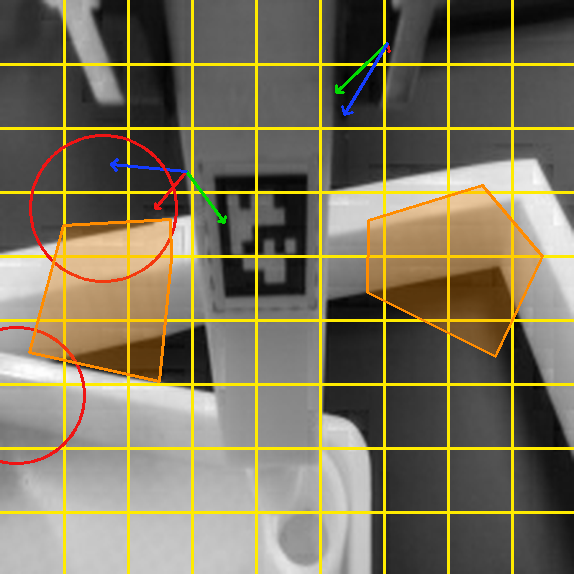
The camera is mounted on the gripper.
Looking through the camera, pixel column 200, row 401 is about 0.179 m away.
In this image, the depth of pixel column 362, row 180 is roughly 0.281 m.
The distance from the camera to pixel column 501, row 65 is 0.335 m.
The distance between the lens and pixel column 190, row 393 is 0.180 m.
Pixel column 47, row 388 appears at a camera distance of 0.185 m.
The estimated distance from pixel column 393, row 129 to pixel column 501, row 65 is 0.109 m.
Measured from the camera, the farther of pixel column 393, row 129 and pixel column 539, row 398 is pixel column 393, row 129.
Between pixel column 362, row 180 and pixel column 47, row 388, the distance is 0.200 m.
